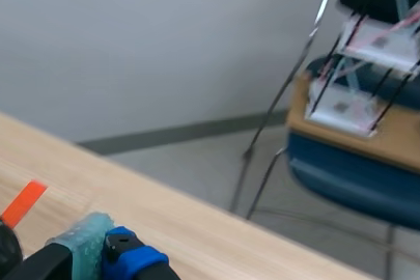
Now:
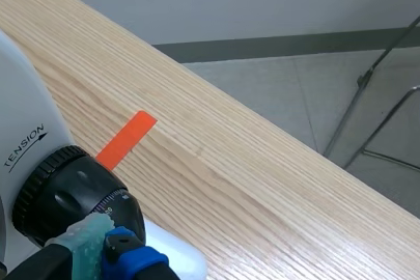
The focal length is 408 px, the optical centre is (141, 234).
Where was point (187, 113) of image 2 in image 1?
[74, 178]
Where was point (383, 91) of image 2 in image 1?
[264, 163]
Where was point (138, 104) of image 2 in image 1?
[29, 177]
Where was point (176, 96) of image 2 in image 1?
[63, 166]
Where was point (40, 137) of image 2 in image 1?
out of view
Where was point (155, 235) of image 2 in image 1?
hidden
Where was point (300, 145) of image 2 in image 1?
[173, 191]
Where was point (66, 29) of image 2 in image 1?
out of view
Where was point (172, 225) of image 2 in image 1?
hidden
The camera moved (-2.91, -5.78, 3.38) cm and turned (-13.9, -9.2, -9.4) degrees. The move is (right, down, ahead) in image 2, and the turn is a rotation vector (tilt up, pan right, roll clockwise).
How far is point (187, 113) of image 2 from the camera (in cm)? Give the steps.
Same point in image 1: (74, 178)
Lens distortion: small
With the camera's turn undone = (74, 178) rotated by (13.9, 9.2, 9.4) degrees = (157, 68)
Disparity in y = 68 - 113 = -45 px
Pixels from centre = 68 - 234 = -166 px
Depth = (focal length * move down - pixels from centre * move ahead) / disparity = (408 * (-5.78) - (-166) * 3.38) / (-45) = (-2358.24 - (-561.08)) / (-45) = -1797.16 / (-45) = 39.9 cm
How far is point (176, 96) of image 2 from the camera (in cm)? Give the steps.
Same point in image 1: (63, 166)
Lens distortion: small
With the camera's turn undone = (63, 166) rotated by (13.9, 9.2, 9.4) degrees = (147, 53)
Disparity in y = 53 - 96 = -43 px
Pixels from centre = 53 - 234 = -181 px
Depth = (focal length * move down - pixels from centre * move ahead) / disparity = (408 * (-5.78) - (-181) * 3.38) / (-43) = (-2358.24 - (-611.78)) / (-43) = -1746.46 / (-43) = 40.6 cm
